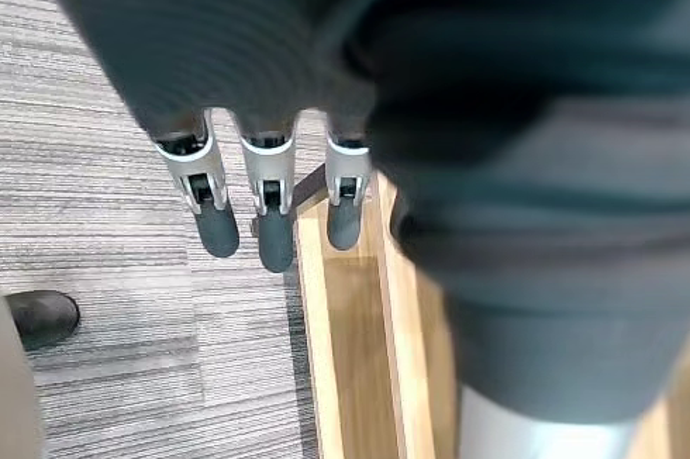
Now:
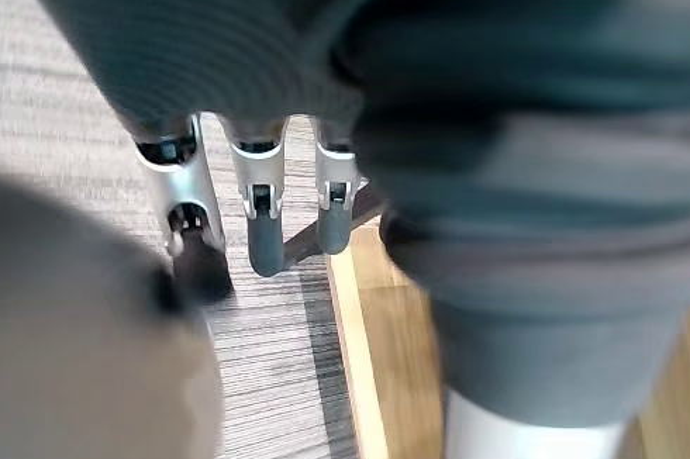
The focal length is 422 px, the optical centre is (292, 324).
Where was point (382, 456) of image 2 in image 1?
[333, 410]
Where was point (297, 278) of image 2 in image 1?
hidden
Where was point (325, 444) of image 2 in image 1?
[293, 391]
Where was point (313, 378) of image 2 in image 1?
[285, 334]
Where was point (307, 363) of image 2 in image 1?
[281, 321]
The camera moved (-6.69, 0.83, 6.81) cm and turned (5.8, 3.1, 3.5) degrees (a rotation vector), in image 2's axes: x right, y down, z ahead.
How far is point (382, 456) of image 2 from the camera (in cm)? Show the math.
Same point in image 1: (333, 410)
Lens distortion: small
Corrected for the turn = (333, 410) rotated by (-5.8, -3.1, -3.5) degrees = (317, 453)
Parallax in x = 317 − 382 = -65 px
Pixels from centre = 317 − 292 = 25 px
Depth = (focal length × move right − pixels from centre × move ahead) / parallax = (422 × (-6.69) − 25 × 6.81) / (-65) = (-2823.18 − 170.25) / (-65) = -2993.43 / (-65) = 46.1 cm
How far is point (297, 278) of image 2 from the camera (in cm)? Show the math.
Same point in image 1: hidden, so can't triangulate
Depth ≈ 56.1 cm
